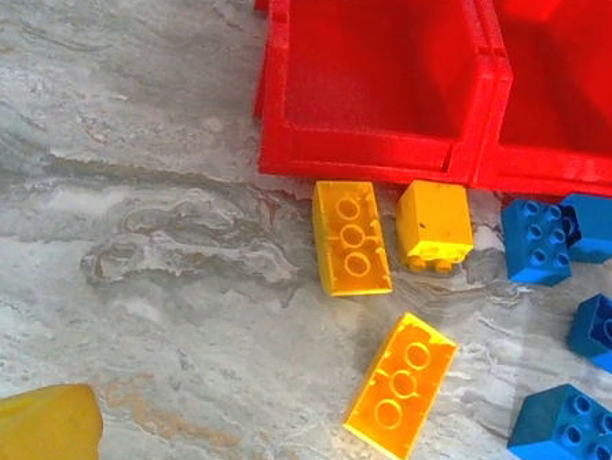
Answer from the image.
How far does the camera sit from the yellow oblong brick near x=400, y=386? ~0.256 m
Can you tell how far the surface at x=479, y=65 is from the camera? ~0.278 m
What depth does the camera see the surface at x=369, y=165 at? ~0.292 m
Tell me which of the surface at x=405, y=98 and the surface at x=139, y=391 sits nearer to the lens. The surface at x=139, y=391
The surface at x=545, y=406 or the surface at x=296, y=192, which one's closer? The surface at x=545, y=406
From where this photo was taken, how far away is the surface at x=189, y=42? ~0.344 m
